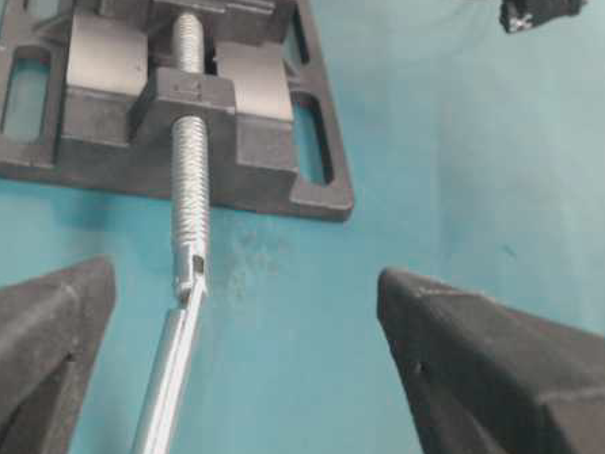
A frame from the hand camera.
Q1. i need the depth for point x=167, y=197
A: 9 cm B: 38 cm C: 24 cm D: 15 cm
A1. B

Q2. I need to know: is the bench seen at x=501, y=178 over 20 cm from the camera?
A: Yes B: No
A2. A

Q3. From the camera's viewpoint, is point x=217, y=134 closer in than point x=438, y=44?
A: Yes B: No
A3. A

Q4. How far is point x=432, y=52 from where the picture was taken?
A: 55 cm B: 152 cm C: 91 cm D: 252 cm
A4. A

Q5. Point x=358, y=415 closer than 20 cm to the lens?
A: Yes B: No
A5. B

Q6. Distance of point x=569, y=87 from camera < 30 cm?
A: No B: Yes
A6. A

